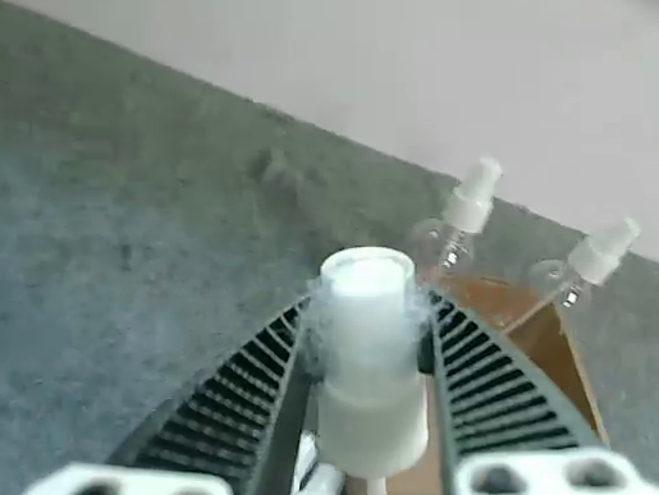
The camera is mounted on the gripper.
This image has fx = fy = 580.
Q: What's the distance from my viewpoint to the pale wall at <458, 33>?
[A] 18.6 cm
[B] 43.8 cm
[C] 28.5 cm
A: B
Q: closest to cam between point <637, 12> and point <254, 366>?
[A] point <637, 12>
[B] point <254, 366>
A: B
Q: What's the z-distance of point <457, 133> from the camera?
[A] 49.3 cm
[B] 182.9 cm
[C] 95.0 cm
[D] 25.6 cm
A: A
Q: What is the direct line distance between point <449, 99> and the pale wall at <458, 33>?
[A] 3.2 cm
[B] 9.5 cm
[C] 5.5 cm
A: C
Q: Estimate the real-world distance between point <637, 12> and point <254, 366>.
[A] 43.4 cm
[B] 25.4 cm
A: A
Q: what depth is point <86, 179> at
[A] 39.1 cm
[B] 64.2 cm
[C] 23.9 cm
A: A
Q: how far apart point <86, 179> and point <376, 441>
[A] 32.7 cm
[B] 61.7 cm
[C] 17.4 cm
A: A
